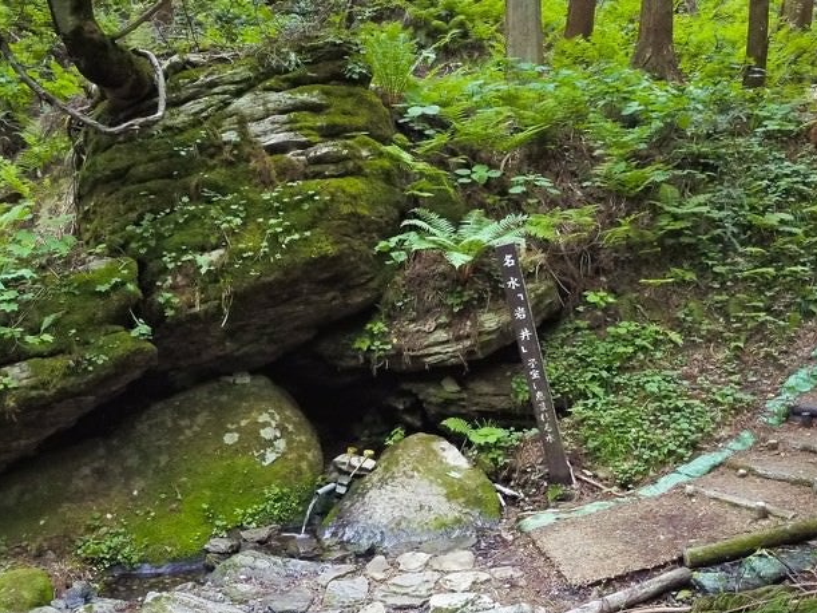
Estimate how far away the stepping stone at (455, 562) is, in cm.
500.8
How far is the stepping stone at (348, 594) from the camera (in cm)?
477.3
